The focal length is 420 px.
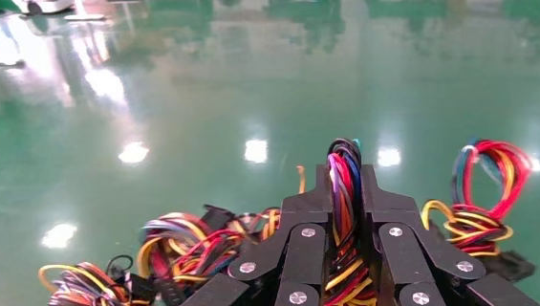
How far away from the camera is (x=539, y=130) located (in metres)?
2.07

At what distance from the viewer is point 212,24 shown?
13.305 ft

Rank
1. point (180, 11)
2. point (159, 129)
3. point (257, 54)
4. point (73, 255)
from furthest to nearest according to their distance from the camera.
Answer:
1. point (180, 11)
2. point (257, 54)
3. point (159, 129)
4. point (73, 255)

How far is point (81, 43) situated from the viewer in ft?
12.85

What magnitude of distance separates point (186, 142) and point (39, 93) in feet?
4.71

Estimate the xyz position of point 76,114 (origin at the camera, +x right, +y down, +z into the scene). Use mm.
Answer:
(-1218, -242, 2816)

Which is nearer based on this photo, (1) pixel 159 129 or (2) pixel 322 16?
(1) pixel 159 129

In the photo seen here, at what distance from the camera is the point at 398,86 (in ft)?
8.75

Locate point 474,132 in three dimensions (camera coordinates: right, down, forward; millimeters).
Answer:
(1100, -112, 2139)

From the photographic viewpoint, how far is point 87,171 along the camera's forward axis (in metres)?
2.26

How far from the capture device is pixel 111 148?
241.8 cm

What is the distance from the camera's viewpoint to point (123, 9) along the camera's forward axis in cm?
473.9

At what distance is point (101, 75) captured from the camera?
129.11 inches

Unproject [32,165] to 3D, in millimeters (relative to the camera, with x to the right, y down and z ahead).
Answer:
(-1261, 73, 2379)

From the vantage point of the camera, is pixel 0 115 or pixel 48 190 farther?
pixel 0 115

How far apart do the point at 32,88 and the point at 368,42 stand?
99.81 inches

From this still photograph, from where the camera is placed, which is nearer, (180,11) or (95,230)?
(95,230)

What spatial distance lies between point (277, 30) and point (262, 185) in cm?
218.2

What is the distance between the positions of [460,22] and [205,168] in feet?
9.02

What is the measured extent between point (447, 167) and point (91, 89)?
2462 mm

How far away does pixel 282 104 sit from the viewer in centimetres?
261.4

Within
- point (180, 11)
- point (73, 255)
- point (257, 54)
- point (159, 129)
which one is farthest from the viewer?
point (180, 11)

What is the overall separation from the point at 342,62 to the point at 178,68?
4.037 feet
